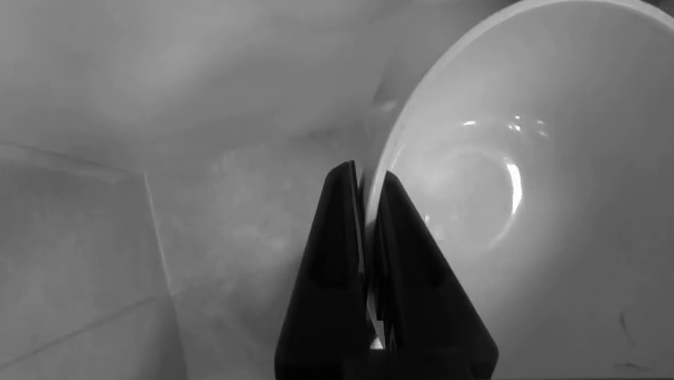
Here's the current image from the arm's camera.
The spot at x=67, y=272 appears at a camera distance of forty-seven centimetres.
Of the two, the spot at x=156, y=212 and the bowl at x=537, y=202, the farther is the spot at x=156, y=212.
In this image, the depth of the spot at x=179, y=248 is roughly seventy-one centimetres.
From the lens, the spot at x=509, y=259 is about seventeen centimetres away.
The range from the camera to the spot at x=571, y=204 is seventeen centimetres.
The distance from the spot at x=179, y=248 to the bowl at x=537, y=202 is sixty-eight centimetres.
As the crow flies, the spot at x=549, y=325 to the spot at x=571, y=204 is six centimetres.
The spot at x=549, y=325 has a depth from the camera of fifteen centimetres.
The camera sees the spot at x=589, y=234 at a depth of seventeen centimetres.
